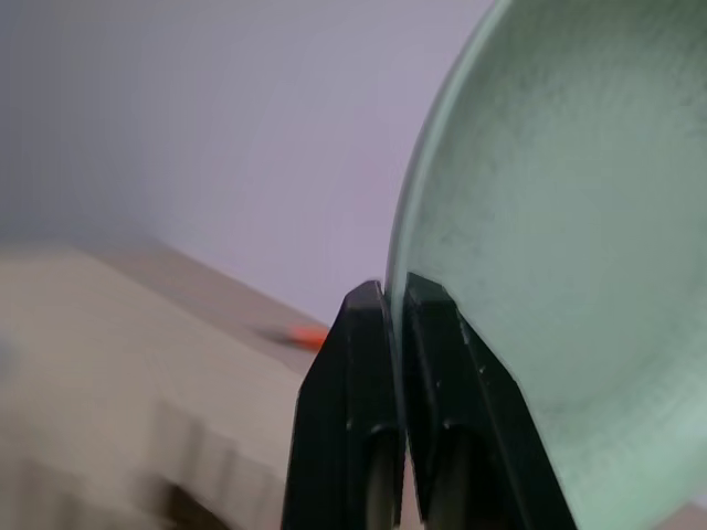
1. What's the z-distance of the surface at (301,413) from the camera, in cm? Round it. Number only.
6
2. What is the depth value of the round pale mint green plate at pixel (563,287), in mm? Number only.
121
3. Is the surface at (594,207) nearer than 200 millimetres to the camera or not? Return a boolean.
true
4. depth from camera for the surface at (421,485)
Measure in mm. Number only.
65
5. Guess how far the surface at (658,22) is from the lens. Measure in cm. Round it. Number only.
11
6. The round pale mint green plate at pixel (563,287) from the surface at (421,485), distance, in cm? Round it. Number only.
8
